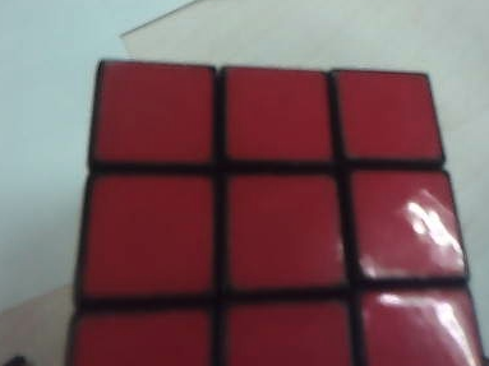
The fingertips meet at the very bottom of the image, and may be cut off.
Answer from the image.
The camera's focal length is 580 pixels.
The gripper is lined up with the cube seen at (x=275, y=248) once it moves 0.4 cm to the right and 2.4 cm up.
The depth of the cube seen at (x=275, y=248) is 8.4 cm.
